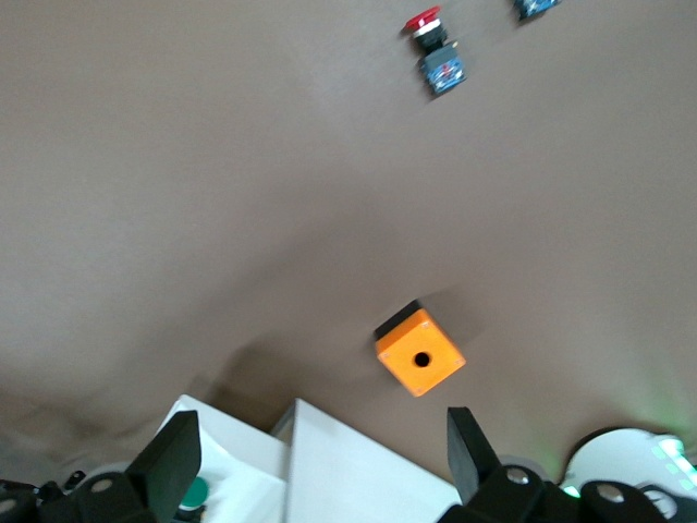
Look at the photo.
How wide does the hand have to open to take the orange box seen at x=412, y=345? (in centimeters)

7.6

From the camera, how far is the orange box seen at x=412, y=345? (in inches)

19.3

